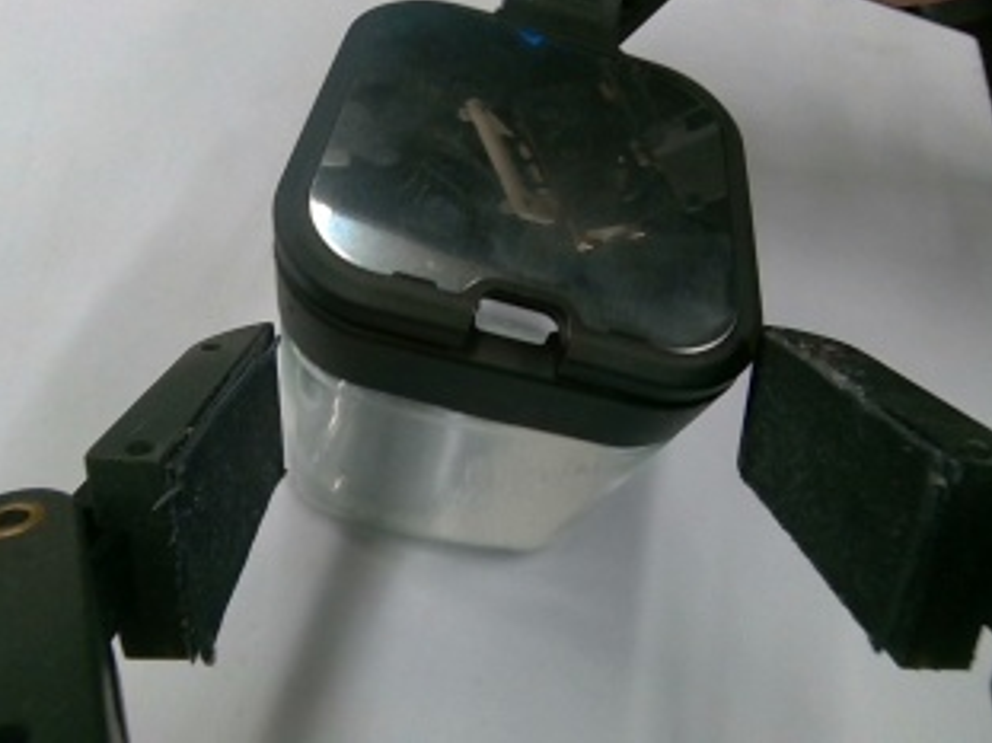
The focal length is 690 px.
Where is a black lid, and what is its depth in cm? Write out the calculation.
Pixel: (511, 196)
Opposite edges: (292, 164), (755, 285)
Span in pixels = sqrt((755 - 292)^2 + (285 - 164)^2) = 479 px
Physical span ≈ 7.0 cm
Distance = focal length * physical span / span in pixels = 690 * 7.0 / 479 = 10.1 cm
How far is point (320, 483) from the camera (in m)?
0.137
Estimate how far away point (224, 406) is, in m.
0.082
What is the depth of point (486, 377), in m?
0.100
